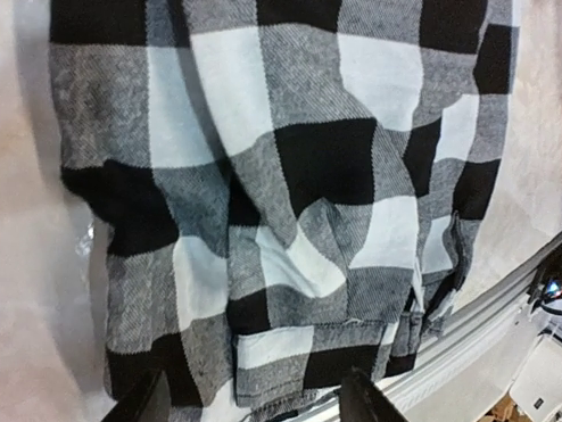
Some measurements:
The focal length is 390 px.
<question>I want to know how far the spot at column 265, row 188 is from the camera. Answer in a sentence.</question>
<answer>Looking through the camera, the spot at column 265, row 188 is about 12.3 cm away.</answer>
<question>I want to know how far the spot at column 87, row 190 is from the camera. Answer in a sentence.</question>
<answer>Looking through the camera, the spot at column 87, row 190 is about 11.2 cm away.</answer>
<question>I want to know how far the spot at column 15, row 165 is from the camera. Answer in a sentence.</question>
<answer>Looking through the camera, the spot at column 15, row 165 is about 10.5 cm away.</answer>
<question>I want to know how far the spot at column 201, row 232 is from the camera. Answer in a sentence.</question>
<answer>Looking through the camera, the spot at column 201, row 232 is about 14.6 cm away.</answer>
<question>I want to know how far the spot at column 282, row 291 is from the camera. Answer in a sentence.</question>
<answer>Looking through the camera, the spot at column 282, row 291 is about 16.8 cm away.</answer>
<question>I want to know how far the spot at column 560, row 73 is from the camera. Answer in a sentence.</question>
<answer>Looking through the camera, the spot at column 560, row 73 is about 27.6 cm away.</answer>
